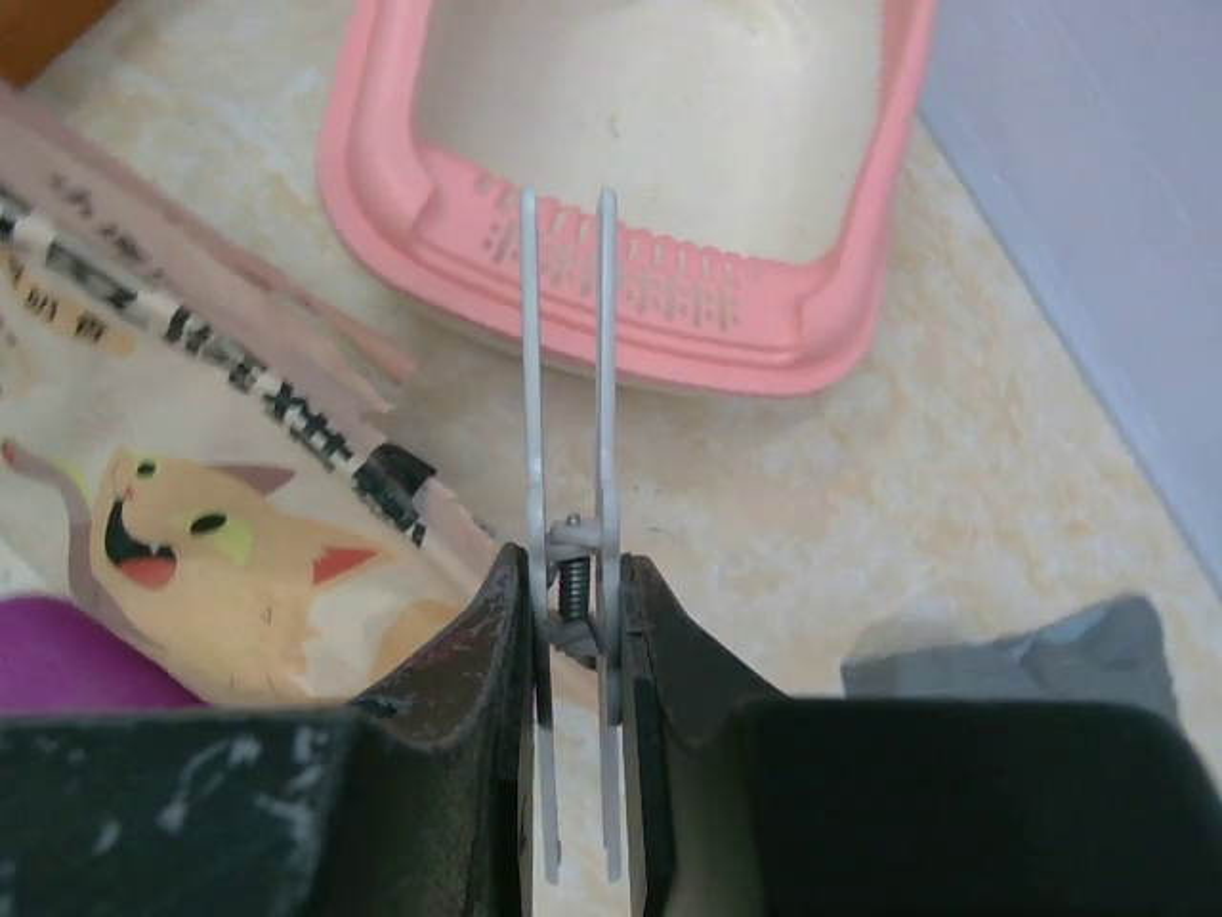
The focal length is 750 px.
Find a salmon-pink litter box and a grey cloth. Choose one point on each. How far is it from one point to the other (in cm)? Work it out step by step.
Salmon-pink litter box: pixel (745, 125), depth ≈ 48.7 cm
Grey cloth: pixel (1100, 654), depth ≈ 45.1 cm
Difference across the image ≈ 39.8 cm
Depth difference = 48.7 - 45.1 = 3.6 cm
Straight-line distance = √(difference across the image² + depth difference²) = √(39.8² + 3.6²) = 40.0 cm
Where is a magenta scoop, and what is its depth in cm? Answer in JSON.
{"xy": [65, 663], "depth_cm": 29.4}
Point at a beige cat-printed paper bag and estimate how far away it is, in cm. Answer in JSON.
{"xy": [201, 482], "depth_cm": 22.4}
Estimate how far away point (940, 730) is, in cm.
3.4
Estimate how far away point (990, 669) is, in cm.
38.2
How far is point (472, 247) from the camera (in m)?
0.32
